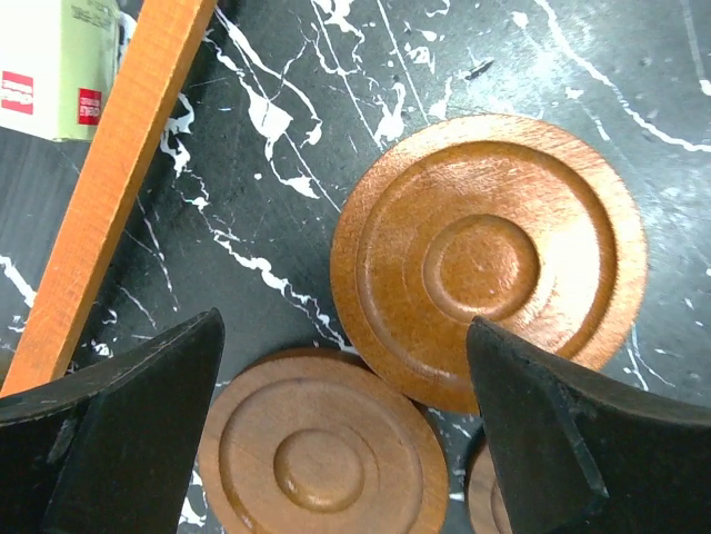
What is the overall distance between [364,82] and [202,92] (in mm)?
66

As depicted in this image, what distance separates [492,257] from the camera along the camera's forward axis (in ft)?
0.520

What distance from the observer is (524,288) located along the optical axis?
0.517ft

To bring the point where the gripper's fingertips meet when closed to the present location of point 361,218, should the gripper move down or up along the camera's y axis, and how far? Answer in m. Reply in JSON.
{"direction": "up", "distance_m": 0.038}

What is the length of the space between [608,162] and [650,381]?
0.085m

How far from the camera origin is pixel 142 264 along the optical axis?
0.193 metres

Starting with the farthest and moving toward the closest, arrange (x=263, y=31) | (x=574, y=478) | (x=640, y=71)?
(x=263, y=31) → (x=640, y=71) → (x=574, y=478)

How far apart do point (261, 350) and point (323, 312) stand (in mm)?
34

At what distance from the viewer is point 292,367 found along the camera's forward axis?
17.7cm

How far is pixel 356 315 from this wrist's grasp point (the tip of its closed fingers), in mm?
18

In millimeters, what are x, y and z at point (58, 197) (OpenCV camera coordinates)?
(-130, -32, 194)

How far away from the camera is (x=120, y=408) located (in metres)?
0.085

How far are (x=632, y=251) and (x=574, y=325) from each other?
0.031 metres

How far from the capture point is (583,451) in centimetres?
7.4

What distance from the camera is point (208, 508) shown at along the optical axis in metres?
0.211

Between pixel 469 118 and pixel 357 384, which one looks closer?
pixel 469 118

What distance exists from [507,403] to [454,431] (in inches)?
3.13

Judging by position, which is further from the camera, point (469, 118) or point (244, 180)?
point (244, 180)

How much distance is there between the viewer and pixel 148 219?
0.619ft

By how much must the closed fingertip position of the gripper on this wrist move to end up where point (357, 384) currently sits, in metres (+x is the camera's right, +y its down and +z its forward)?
(0.006, 0.026, 0.024)

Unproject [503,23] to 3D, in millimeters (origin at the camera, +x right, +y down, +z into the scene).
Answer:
(54, -85, 150)

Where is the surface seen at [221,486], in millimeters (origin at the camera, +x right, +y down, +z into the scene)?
(-56, 97, 193)

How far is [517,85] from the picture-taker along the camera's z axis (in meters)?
0.153

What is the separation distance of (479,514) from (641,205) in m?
0.136

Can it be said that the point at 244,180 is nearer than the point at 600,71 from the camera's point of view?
No

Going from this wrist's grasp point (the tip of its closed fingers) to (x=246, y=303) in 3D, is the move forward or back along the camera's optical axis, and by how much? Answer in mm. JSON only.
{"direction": "forward", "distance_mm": 38}

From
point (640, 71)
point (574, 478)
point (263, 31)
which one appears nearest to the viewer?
point (574, 478)
